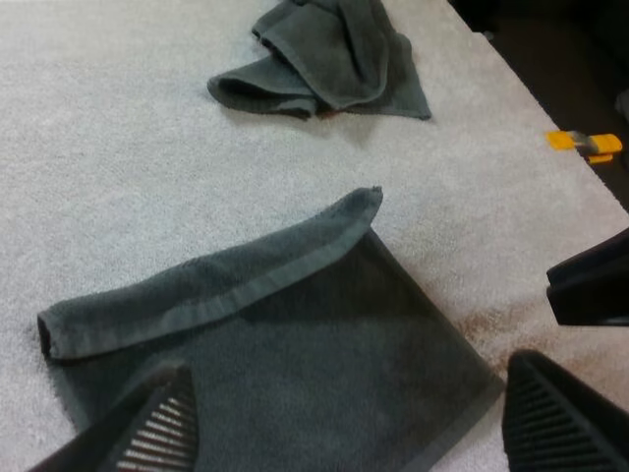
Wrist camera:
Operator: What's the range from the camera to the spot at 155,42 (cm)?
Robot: 61.1 cm, roughly.
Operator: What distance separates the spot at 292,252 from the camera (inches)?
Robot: Roughly 19.3 in.
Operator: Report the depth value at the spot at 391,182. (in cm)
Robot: About 61.3 cm.
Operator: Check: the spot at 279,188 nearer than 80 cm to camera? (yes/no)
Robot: Yes
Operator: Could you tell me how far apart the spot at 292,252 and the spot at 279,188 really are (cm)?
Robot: Best guess: 9.2 cm.
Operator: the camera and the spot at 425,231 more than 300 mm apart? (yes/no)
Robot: Yes
